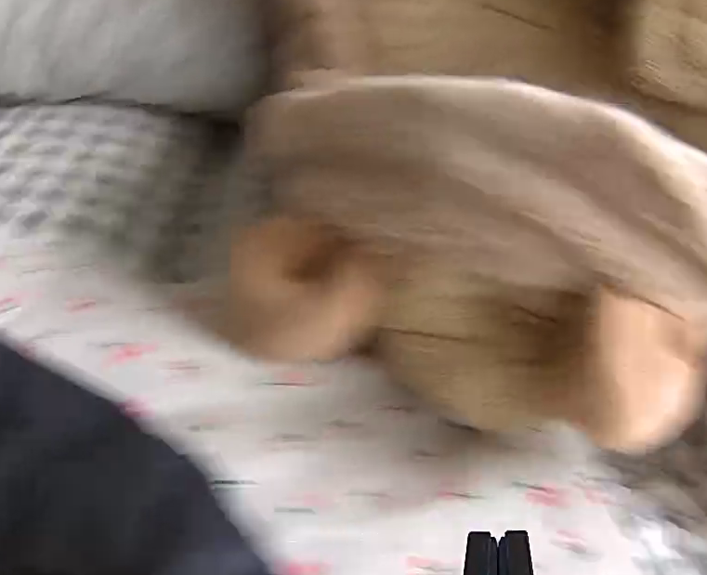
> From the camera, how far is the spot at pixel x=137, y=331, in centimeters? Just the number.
27.6
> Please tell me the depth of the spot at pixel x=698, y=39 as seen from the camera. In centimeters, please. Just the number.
28.2
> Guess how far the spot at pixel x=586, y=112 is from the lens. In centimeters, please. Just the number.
18.2
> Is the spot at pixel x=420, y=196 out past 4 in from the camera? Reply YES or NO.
YES
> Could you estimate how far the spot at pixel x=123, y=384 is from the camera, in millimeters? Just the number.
248
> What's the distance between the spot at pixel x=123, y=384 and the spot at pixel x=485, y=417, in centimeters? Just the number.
16.4
